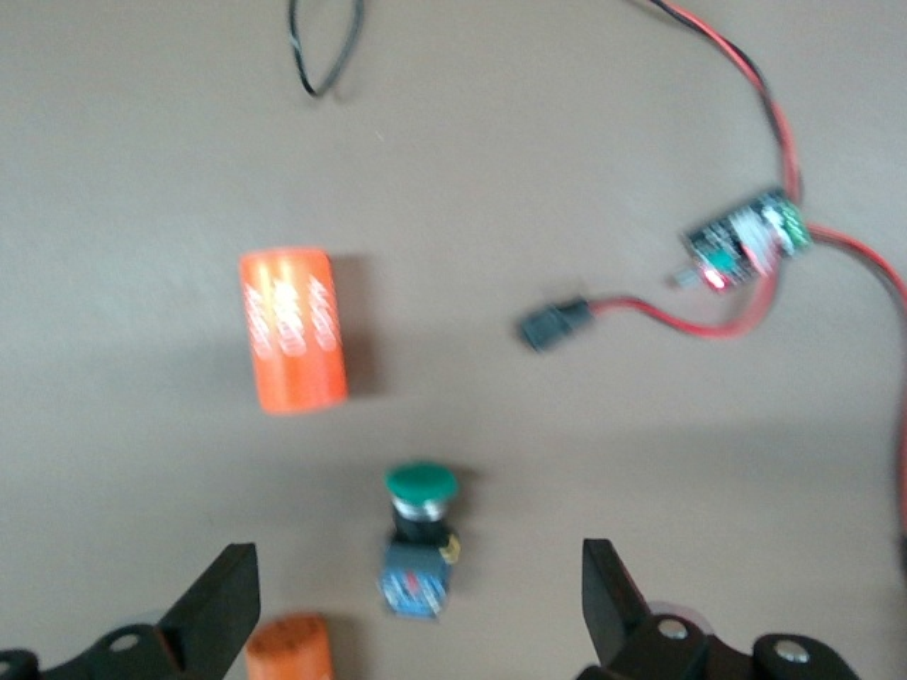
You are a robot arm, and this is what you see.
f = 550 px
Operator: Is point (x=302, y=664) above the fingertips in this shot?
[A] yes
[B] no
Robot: B
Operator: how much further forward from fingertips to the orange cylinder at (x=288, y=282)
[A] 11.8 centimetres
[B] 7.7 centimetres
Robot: A
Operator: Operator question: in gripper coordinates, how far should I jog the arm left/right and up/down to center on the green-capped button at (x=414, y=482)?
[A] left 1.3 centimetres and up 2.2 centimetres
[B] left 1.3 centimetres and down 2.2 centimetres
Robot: B
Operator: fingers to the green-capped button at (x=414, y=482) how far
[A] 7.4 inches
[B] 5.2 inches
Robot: B
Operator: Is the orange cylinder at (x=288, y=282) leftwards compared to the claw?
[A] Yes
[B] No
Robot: A
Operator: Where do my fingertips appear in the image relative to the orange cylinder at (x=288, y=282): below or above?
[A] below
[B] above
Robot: A
